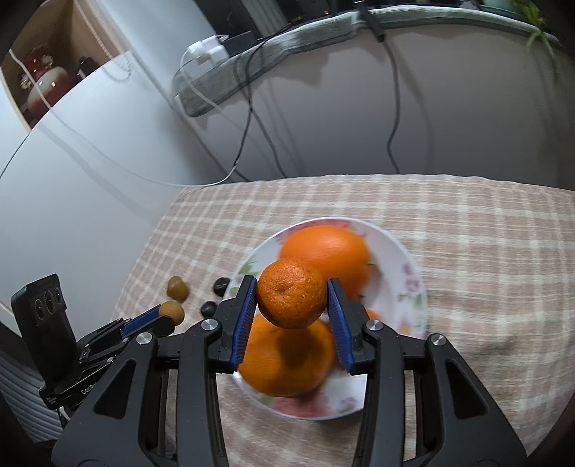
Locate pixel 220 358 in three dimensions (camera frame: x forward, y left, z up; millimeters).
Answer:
(62, 23, -44)

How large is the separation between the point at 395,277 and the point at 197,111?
509mm

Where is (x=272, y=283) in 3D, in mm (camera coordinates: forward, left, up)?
(106, 8, -28)

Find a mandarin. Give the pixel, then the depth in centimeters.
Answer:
(291, 293), 10.1 centimeters

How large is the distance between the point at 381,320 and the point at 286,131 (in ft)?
1.310

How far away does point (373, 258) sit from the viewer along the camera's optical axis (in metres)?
0.179

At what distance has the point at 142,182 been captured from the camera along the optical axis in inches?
16.54

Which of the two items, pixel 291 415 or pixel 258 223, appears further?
pixel 258 223

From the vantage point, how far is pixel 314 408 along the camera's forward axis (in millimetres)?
118

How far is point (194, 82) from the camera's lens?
377 mm

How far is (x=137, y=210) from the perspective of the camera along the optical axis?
0.413m

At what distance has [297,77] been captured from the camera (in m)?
0.319

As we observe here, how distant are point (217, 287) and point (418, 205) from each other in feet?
0.799

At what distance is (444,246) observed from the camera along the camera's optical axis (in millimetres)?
173

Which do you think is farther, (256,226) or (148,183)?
(148,183)

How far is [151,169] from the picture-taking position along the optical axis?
43.6cm

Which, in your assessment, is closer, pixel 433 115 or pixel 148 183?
pixel 433 115

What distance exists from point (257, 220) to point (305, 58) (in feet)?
0.897

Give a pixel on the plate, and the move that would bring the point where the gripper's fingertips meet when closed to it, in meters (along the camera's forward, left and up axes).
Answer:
(406, 272), offset (0.022, -0.089, 0.001)
